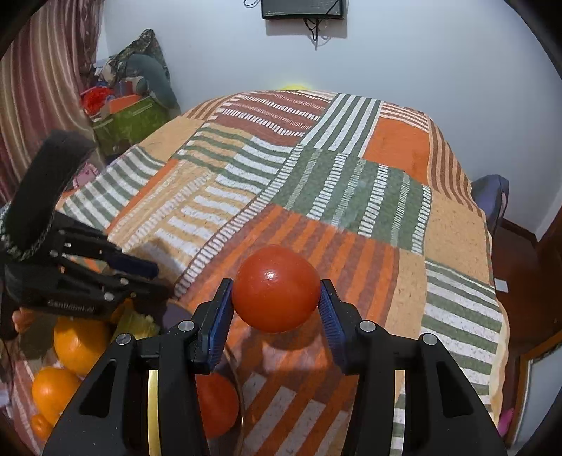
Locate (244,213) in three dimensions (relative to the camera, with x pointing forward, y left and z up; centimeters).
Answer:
(26.1, 3.7, 2.3)

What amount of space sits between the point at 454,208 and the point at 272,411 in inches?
13.06

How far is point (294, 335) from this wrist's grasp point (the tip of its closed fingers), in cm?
5.3

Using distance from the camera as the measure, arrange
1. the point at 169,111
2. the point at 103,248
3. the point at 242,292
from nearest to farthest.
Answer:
the point at 242,292 < the point at 103,248 < the point at 169,111

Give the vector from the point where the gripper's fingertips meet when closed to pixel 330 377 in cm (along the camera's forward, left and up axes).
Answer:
(0.2, -4.0, -7.1)

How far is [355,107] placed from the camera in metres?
0.384

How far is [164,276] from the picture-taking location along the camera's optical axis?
201mm

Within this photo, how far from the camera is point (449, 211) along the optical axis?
233 mm

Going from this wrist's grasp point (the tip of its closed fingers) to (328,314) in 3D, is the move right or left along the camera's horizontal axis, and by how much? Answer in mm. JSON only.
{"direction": "right", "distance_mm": 24}

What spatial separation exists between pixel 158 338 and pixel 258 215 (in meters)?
0.202

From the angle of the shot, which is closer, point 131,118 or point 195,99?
point 131,118

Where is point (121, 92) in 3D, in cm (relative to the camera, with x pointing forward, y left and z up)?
(92.9, 100.8, 91.9)

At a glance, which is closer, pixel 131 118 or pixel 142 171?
pixel 142 171

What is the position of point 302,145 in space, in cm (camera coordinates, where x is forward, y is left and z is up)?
(33.2, -4.5, 14.3)

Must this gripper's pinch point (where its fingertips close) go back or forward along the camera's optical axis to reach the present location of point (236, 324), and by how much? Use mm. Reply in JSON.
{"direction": "forward", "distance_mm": 35}

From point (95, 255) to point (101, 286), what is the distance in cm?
6.0

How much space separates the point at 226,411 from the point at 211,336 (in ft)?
0.199

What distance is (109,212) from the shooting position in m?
0.284

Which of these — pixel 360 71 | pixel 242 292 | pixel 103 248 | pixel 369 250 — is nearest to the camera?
pixel 242 292

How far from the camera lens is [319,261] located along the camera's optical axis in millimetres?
207

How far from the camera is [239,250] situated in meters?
0.222

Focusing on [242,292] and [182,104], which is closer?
[242,292]

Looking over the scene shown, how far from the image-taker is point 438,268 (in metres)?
0.191

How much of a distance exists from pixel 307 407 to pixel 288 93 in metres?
0.533

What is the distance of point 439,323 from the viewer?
144 mm

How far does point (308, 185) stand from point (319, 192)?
0.019m

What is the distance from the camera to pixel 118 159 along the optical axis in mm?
313
